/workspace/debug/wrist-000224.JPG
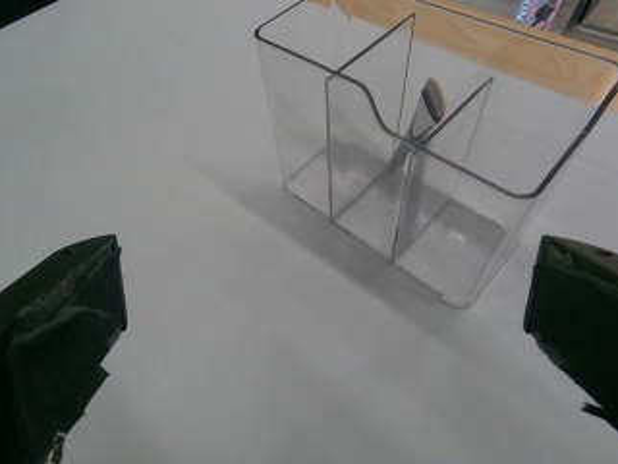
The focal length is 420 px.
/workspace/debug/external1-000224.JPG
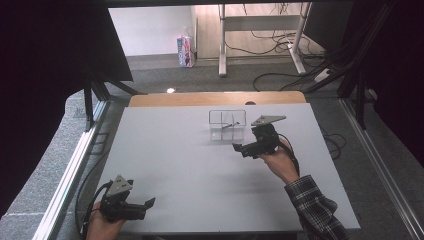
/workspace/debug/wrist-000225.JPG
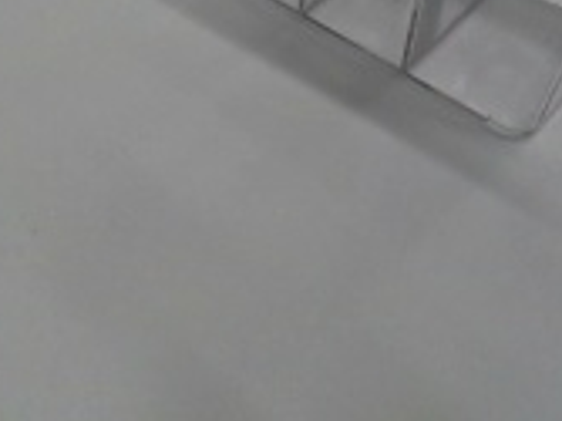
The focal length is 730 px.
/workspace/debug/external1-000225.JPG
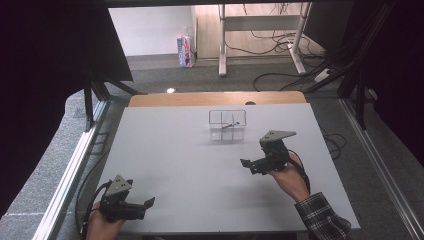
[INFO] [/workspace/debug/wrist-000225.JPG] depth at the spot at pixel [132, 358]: 19 cm
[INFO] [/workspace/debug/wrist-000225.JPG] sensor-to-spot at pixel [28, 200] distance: 22 cm
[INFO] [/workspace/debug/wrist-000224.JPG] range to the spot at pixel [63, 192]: 27 cm
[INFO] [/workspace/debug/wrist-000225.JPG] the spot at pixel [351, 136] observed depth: 23 cm
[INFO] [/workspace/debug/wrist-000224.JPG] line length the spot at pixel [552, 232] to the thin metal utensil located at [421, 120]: 9 cm
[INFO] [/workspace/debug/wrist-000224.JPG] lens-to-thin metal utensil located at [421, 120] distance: 23 cm
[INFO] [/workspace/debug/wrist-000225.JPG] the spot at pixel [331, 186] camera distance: 22 cm
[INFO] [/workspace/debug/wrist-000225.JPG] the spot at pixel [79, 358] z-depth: 19 cm
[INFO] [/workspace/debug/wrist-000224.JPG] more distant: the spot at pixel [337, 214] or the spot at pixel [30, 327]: The spot at pixel [337, 214]
